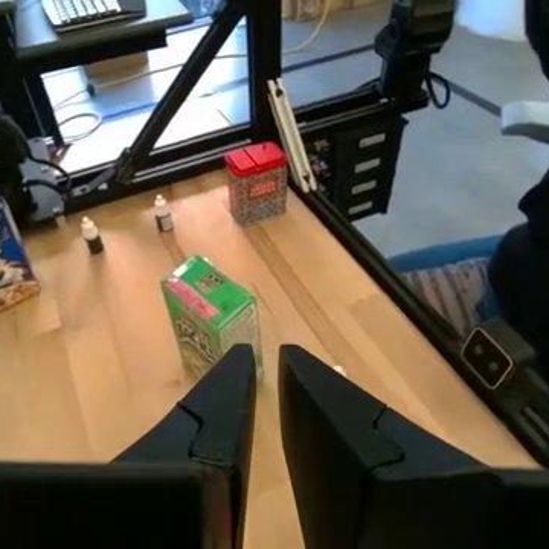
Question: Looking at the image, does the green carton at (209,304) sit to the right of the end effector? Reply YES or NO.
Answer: NO

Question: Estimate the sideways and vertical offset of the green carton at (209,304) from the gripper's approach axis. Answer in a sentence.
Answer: It's 0.6 inches left and 3.5 inches down.

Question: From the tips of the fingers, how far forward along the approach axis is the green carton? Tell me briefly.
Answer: Around 9.7 inches forward.

